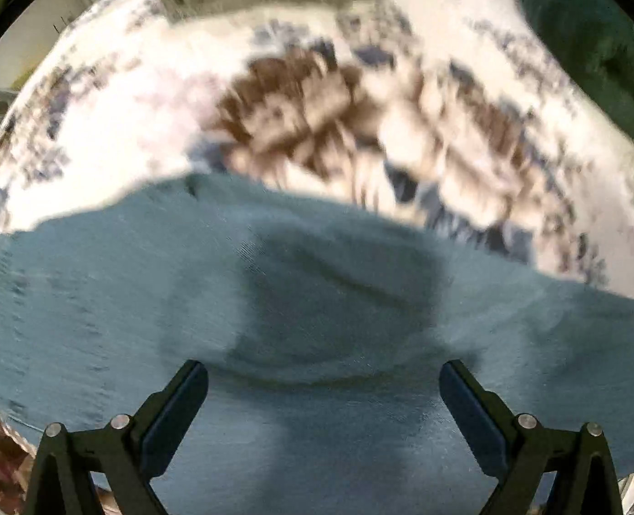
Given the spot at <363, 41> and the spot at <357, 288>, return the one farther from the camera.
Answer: The spot at <363, 41>
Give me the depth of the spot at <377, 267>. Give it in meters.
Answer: Around 0.168 meters
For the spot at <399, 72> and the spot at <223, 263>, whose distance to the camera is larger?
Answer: The spot at <399, 72>
